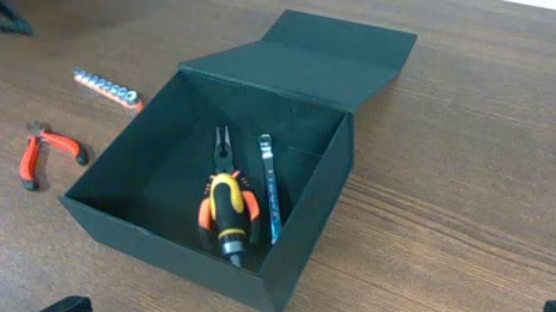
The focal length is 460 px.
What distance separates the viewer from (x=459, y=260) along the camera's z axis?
1.313 feet

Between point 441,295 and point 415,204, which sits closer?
point 441,295

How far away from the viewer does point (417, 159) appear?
47.9 cm

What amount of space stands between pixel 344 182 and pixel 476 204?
0.435ft

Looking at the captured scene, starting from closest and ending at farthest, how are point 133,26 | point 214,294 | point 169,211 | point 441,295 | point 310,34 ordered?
point 441,295
point 214,294
point 169,211
point 310,34
point 133,26

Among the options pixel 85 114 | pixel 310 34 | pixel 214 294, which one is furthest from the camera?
pixel 310 34

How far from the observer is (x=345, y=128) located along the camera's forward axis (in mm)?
423

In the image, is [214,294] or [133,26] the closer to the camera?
[214,294]

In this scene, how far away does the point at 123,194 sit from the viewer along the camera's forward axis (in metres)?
0.475

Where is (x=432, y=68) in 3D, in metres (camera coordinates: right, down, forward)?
(0.198, -0.112, 0.568)

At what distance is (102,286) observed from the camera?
1.430 ft

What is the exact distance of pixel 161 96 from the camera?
1.576 ft

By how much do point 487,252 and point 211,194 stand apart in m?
0.264

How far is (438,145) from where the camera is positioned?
48.8 centimetres

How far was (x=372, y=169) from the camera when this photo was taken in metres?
0.479

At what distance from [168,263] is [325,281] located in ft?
0.461

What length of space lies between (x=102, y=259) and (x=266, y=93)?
8.94 inches

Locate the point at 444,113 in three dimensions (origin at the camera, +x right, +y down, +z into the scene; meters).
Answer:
(0.194, -0.050, 0.517)

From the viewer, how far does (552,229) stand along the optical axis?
406 millimetres

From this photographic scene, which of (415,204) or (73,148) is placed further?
(73,148)

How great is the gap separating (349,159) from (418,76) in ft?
0.584

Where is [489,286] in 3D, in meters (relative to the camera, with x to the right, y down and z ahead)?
(0.183, 0.113, 0.382)

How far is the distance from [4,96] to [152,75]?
0.198 m
